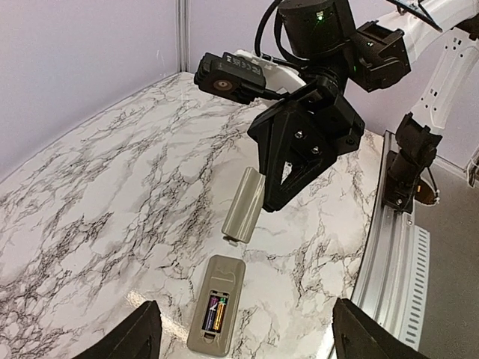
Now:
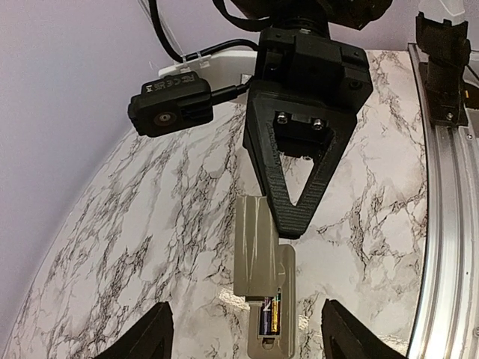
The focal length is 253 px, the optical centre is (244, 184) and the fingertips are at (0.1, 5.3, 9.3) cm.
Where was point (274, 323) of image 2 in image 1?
[216, 322]
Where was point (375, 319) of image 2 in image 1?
[300, 340]
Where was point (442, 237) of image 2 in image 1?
[366, 291]
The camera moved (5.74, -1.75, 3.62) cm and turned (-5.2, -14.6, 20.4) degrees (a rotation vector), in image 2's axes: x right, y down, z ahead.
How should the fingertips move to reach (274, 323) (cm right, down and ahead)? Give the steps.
In image 1: (216, 322)
Lens distortion: noticeable, but triangulation still works here
Corrected for the turn = (216, 322) rotated by (5.2, 14.6, -20.4) degrees = (325, 287)
Disparity in x = 325 - 274 = 51 px
Pixels from centre = 325 - 244 = 81 px
Depth = (focal length · move right - pixels from centre · move ahead) / disparity = (253 · 5.74 - 81 · 3.62) / 51 = (1452.22 - 293.22) / 51 = 1159 / 51 = 22.7 cm
Right of the camera ≈ 3.0 cm
Down from the camera ≈ 13.9 cm
From the fingertips = (right, down, depth) - fingertips = (3.0, 13.9, 22.7) - (0.1, 5.3, 9.3) = (2.9, 8.6, 13.4) cm
Between the fingers? no
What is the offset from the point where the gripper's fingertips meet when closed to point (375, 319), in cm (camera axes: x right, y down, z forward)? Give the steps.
In image 1: (300, 340)
Lens distortion: too large to triangulate
Estimated depth ≈ 20.9 cm
Right of the camera ≈ 13.4 cm
Down from the camera ≈ 13.8 cm
From the fingertips = (right, down, depth) - fingertips = (13.4, 13.8, 20.9) - (0.1, 5.3, 9.3) = (13.3, 8.5, 11.6) cm
Between the fingers? no
